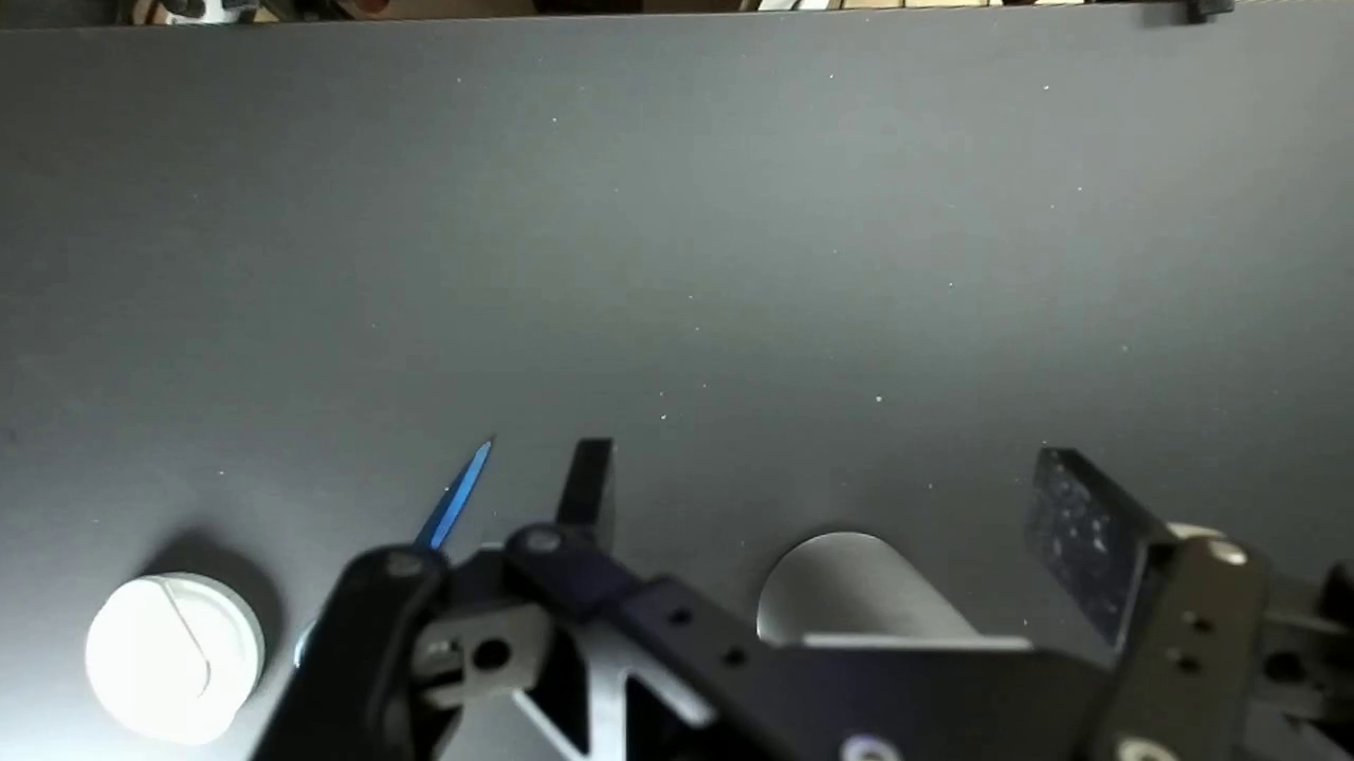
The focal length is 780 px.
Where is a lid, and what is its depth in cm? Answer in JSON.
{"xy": [176, 657], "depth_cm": 40.9}
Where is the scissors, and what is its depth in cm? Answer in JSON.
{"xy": [456, 501], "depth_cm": 42.3}
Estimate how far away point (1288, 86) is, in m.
0.435
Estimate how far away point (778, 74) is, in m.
0.414
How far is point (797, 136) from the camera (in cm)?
41.8
